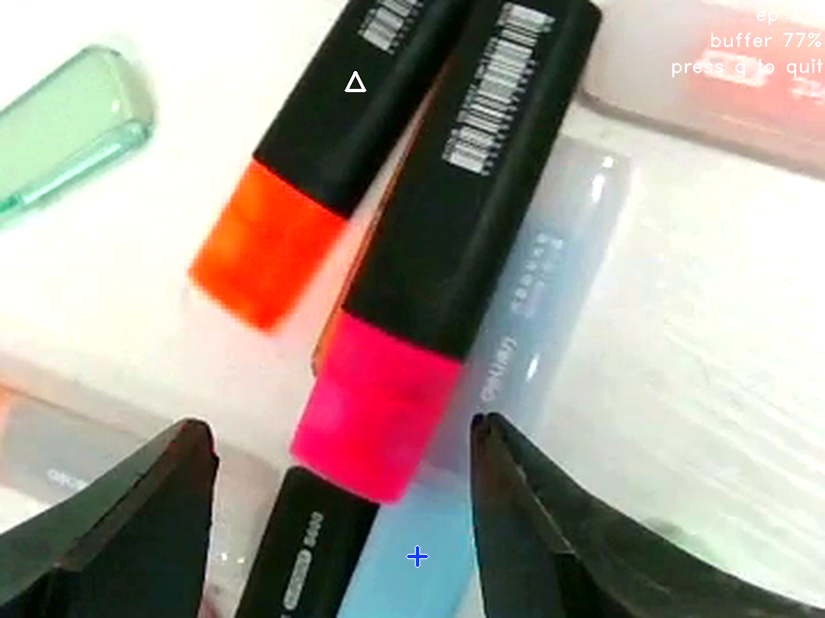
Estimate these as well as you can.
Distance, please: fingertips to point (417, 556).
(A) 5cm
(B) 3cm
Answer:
A
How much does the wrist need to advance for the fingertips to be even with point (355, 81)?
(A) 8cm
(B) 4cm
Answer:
A
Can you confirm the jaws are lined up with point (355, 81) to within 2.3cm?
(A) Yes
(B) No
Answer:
A
